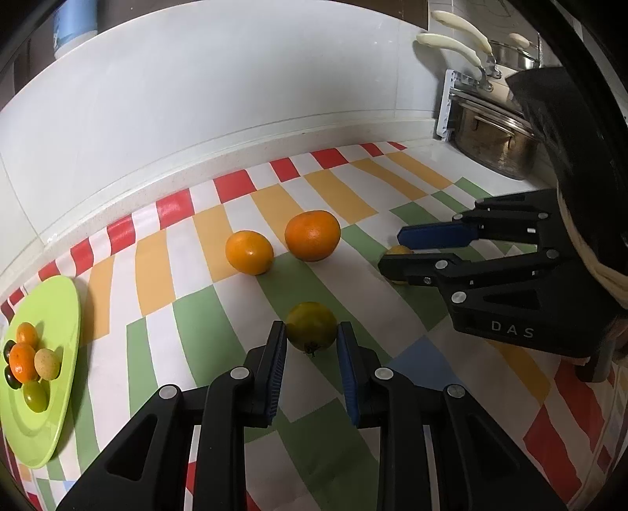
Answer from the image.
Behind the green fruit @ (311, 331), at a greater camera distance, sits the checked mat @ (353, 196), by 13.4 cm.
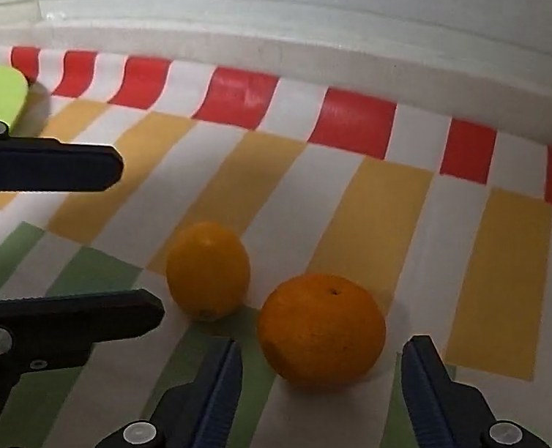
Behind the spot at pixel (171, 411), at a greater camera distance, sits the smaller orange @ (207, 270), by 7.0 cm.
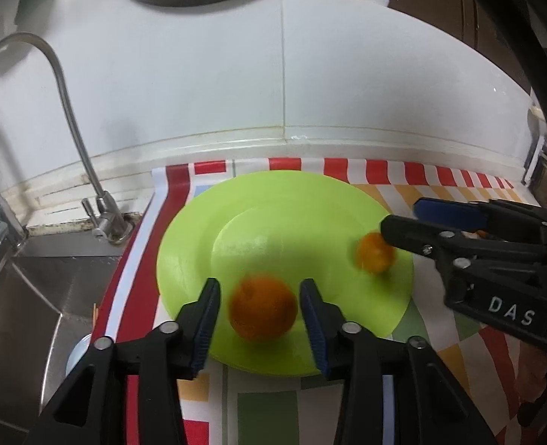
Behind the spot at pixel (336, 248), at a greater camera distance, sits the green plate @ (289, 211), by 3.6 cm.
